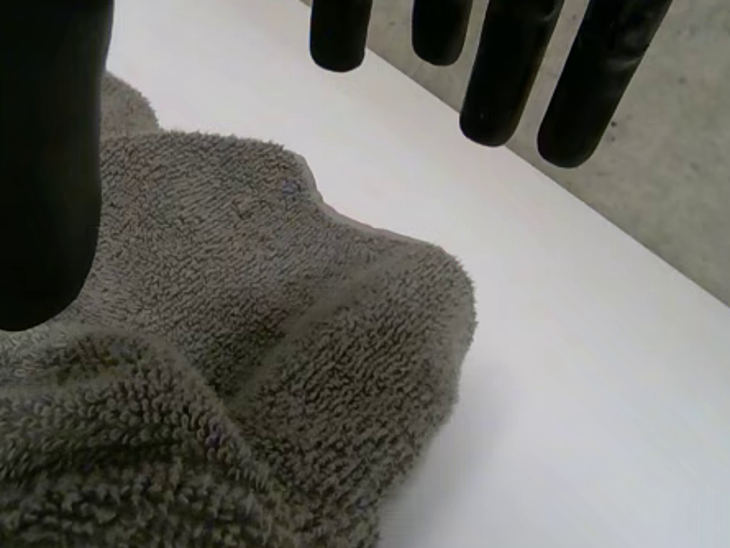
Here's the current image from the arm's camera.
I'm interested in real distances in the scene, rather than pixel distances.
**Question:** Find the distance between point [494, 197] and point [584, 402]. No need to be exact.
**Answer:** The vector from point [494, 197] to point [584, 402] has a length of 25cm.

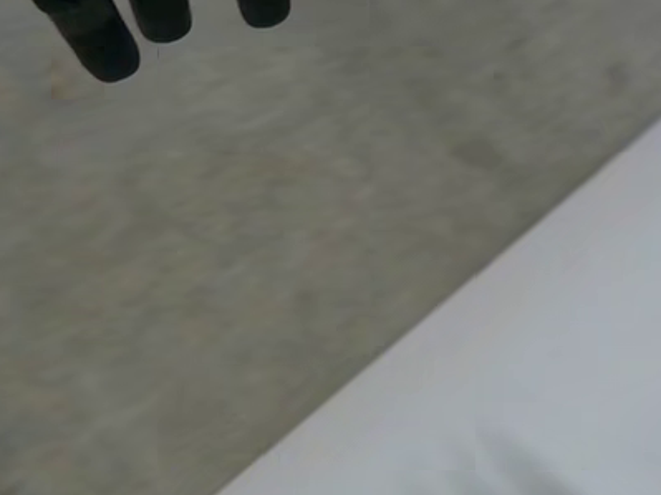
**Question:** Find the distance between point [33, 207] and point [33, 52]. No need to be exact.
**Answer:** The vector from point [33, 207] to point [33, 52] has a length of 14cm.

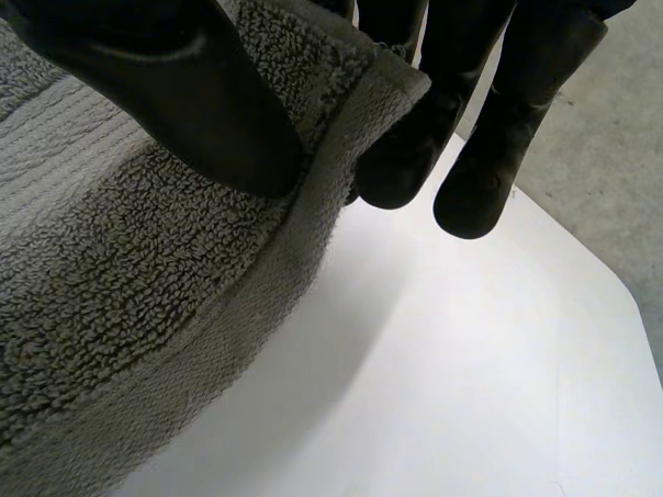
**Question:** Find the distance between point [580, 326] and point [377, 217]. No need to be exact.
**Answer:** The vector from point [580, 326] to point [377, 217] has a length of 21cm.

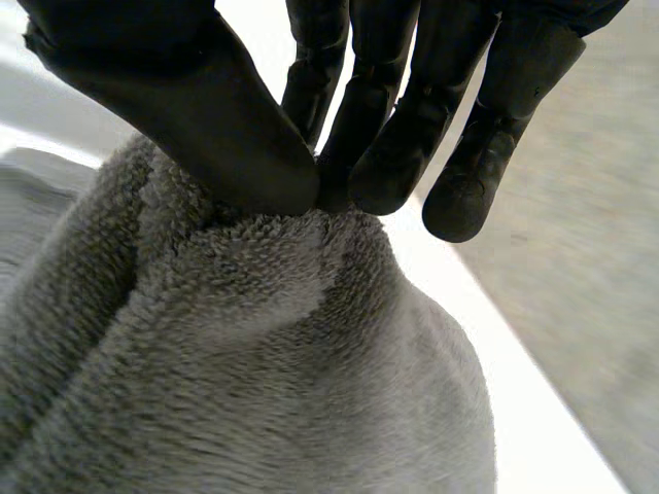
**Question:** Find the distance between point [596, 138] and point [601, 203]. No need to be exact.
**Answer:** The vector from point [596, 138] to point [601, 203] has a length of 11cm.

